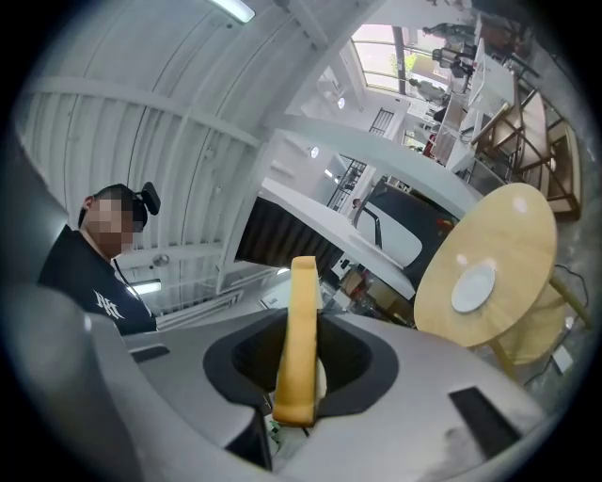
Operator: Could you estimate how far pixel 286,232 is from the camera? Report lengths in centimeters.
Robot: 259.2 cm
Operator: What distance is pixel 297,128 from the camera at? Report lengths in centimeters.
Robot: 125.4 cm
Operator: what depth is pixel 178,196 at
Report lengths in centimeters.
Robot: 127.3 cm
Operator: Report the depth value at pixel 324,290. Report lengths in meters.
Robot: 2.329 m
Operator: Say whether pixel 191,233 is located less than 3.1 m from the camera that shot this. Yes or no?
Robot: Yes
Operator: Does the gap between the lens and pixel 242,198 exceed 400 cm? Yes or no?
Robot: No
